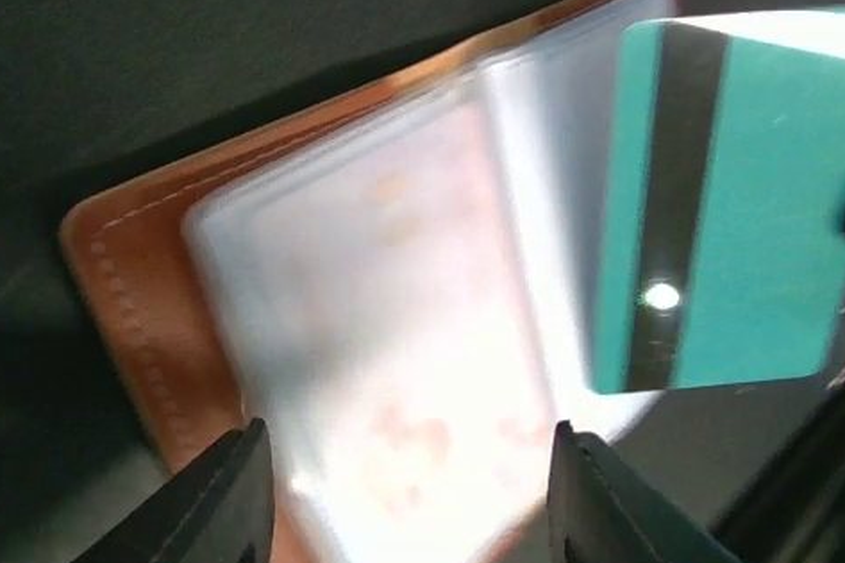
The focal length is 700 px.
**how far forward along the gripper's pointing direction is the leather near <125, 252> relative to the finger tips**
Estimated 11 mm.

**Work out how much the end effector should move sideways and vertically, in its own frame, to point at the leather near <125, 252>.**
Go 39 mm left and 27 mm up.

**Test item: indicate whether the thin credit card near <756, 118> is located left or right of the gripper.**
From what I can see, right.

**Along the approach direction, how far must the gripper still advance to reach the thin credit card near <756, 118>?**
Roughly 54 mm ahead of the tips.

